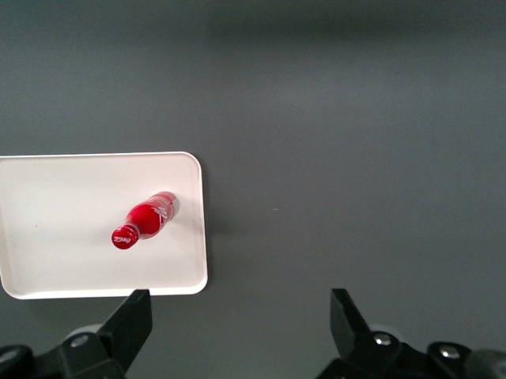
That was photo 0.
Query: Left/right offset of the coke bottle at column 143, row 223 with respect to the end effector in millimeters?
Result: The left/right gap between the gripper fingers and the coke bottle at column 143, row 223 measures 146 mm to the left.
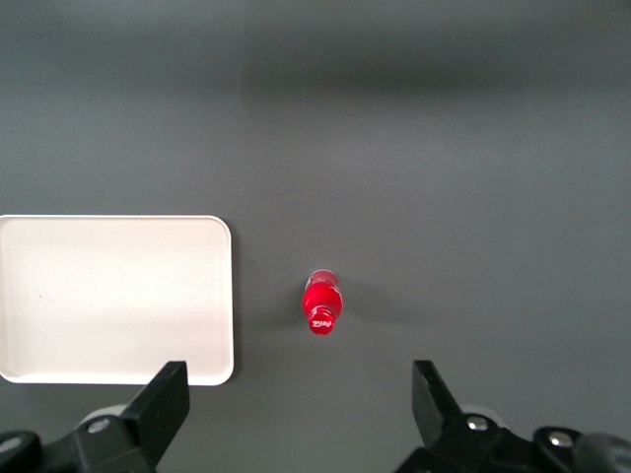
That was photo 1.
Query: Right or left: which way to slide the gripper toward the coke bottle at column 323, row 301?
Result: In the photo, the coke bottle at column 323, row 301 is found to the right of the gripper.
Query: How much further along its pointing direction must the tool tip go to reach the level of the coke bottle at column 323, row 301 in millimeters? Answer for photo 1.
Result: The approach-axis offset between the TCP and the coke bottle at column 323, row 301 is 283 mm.
